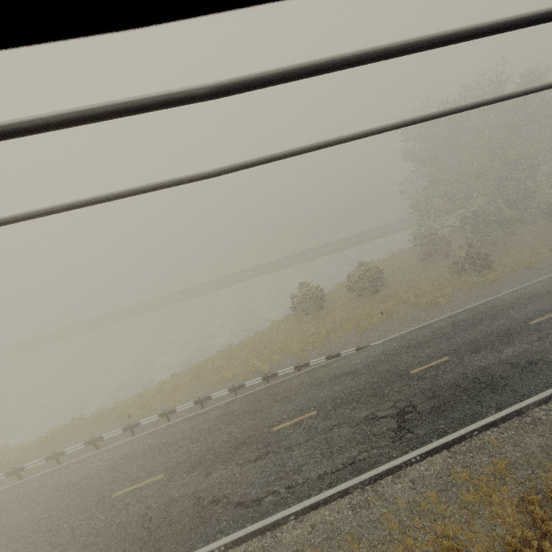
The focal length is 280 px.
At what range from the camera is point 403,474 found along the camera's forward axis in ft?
32.5

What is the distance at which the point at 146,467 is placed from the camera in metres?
13.2

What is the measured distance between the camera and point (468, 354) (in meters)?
14.3

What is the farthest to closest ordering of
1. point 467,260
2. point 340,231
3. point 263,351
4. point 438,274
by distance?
point 340,231, point 438,274, point 467,260, point 263,351

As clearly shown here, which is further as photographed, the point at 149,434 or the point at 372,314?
the point at 372,314

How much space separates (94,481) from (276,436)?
351 inches

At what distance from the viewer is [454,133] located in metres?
24.7

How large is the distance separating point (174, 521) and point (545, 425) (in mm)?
14024

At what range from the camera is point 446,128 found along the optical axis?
26200 mm

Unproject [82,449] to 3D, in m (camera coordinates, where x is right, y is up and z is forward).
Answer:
(-11.15, -10.01, 16.18)

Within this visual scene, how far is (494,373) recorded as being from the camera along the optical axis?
12.7m

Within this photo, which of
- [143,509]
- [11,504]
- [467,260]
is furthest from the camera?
[467,260]

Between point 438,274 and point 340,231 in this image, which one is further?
point 340,231

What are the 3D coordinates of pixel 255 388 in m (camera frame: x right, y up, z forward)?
(-1.26, -6.84, 16.95)

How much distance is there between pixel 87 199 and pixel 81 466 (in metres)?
18.1

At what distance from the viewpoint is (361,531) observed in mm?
8713

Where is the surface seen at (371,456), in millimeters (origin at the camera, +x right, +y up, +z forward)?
(3645, -6889, 10718)

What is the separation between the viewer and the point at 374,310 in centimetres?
2203

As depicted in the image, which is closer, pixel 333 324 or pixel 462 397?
pixel 462 397

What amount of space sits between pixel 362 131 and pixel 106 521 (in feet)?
52.1
